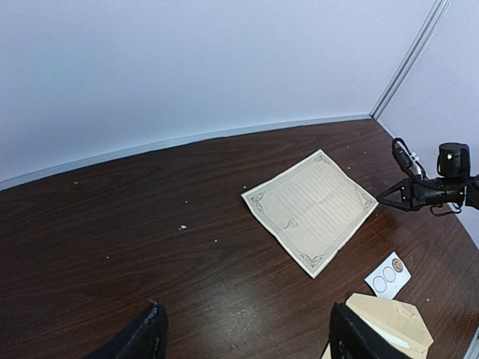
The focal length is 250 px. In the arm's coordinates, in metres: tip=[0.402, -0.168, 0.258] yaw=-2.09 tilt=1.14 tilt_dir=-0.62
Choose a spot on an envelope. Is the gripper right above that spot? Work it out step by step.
Envelope: pixel (397, 321)
Where the gripper would land: (205, 348)
Offset right in the image ≈ 0.316 m
Offset up in the image ≈ 0.026 m
Image right, in the arm's axes = (cos(yaw), sin(yaw)) = (cos(-2.09), sin(-2.09)) = (-0.496, -0.868)
Image up, in the arm's axes = (-sin(yaw), cos(yaw)) = (0.868, -0.496)
Move = offset right × image right + offset up × image up = 0.316 × (-0.496, -0.868) + 0.026 × (0.868, -0.496) = (-0.134, -0.287) m
New position = tip + move = (0.402, -0.168) + (-0.134, -0.287) = (0.268, -0.455) m
Distance to move = √((-0.134)² + (-0.287)²) = 0.317 m
Lined up (within 0.02 m)? 0.317 ≥ 0.02, so no
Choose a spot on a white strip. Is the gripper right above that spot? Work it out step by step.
White strip: pixel (127, 152)
Where the gripper would land: (205, 348)
Offset right in the image ≈ -0.184 m
Offset up in the image ≈ 0.316 m
Image right, in the arm's axes = (cos(yaw), sin(yaw)) = (cos(-2.09), sin(-2.09)) = (-0.496, -0.868)
Image up, in the arm's axes = (-sin(yaw), cos(yaw)) = (0.868, -0.496)
Move = offset right × image right + offset up × image up = -0.184 × (-0.496, -0.868) + 0.316 × (0.868, -0.496) = (0.366, 0.003) m
New position = tip + move = (0.402, -0.168) + (0.366, 0.003) = (0.768, -0.165) m
Distance to move = √(0.366² + 0.003²) = 0.366 m
Lined up (within 0.02 m)? 0.366 ≥ 0.02, so no
